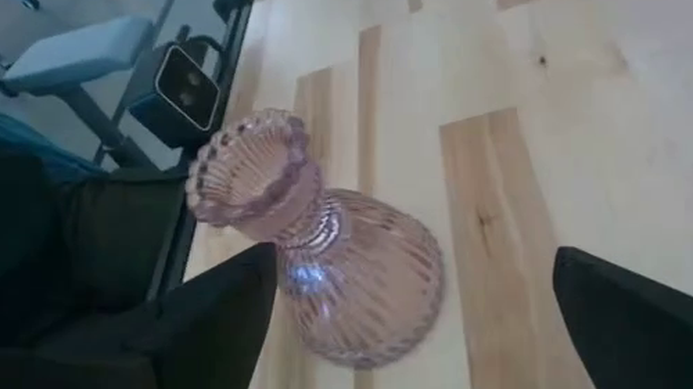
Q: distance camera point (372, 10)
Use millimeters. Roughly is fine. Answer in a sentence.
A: Point (372, 10) lies at roughly 307 mm from the camera.
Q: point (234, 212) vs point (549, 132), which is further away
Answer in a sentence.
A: Between point (549, 132) and point (234, 212), the one that lies farther from the camera is point (549, 132).
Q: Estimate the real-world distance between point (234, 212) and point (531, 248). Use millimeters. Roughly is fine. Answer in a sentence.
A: distance from point (234, 212) to point (531, 248) is roughly 112 mm
